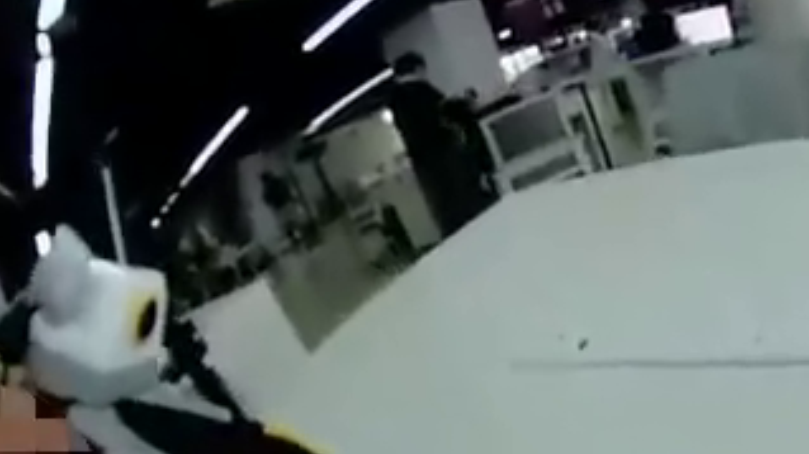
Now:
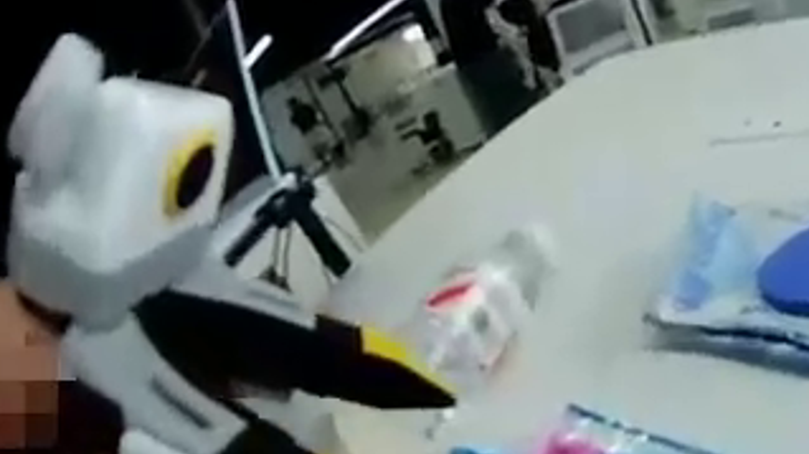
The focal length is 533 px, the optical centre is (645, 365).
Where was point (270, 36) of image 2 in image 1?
[246, 108]
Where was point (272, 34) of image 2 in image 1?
[249, 105]
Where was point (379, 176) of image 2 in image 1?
[346, 260]
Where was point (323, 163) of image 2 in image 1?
[292, 241]
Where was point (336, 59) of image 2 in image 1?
[313, 135]
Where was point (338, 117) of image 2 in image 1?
[312, 195]
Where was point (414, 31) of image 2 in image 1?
[388, 115]
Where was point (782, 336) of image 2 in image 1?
out of view
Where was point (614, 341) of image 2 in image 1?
out of view
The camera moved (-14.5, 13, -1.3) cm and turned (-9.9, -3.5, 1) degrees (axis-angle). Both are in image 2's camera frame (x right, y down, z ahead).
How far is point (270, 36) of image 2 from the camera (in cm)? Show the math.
Same point in image 1: (246, 108)
Lens distortion: too large to triangulate
Depth by eye: about 366.2 cm
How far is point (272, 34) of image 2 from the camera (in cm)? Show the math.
Same point in image 1: (249, 105)
Lens distortion: too large to triangulate
Depth by eye: about 366.4 cm
